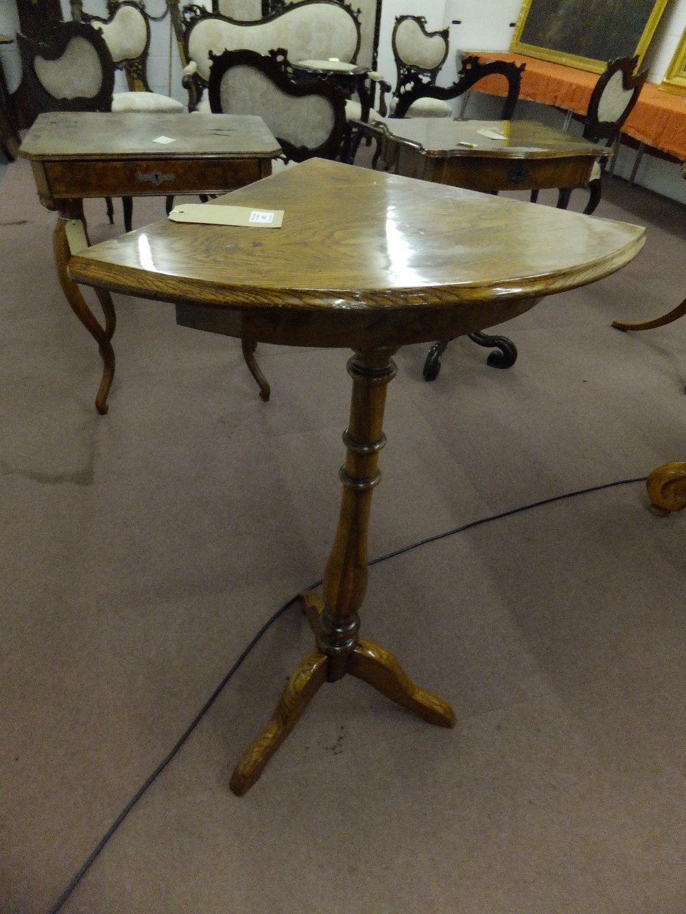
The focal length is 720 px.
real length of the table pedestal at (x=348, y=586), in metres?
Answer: 0.696
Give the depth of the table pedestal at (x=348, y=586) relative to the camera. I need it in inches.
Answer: 41.1
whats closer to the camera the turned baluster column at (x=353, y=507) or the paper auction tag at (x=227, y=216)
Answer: paper auction tag
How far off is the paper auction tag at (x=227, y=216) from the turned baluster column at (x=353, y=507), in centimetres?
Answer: 40.3
